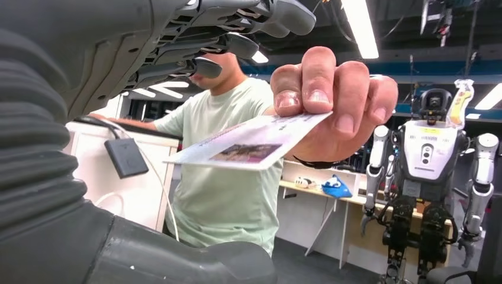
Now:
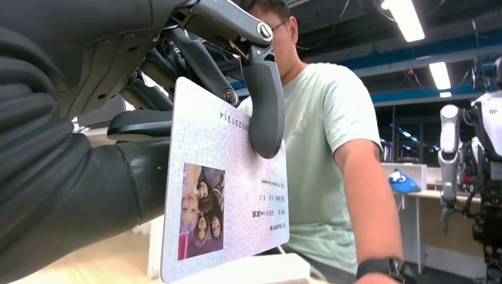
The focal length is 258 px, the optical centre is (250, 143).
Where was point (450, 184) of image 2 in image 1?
[372, 195]
